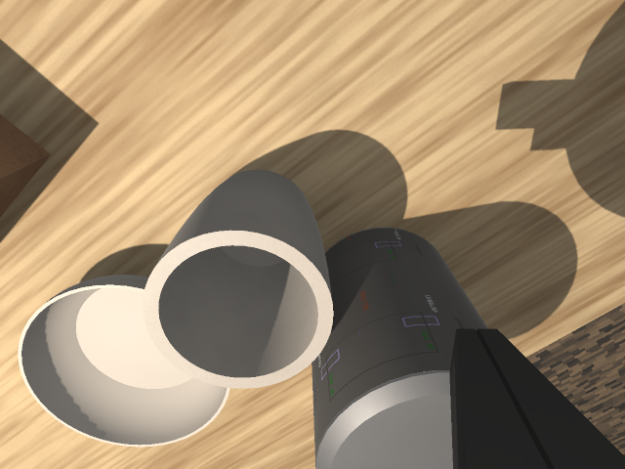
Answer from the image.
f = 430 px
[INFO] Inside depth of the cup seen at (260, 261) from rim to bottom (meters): 0.07 m
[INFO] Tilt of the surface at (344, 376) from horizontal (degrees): 90°
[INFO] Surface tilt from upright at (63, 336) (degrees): 37°
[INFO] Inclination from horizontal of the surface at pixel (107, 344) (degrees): 0°
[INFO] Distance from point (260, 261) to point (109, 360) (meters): 0.10 m
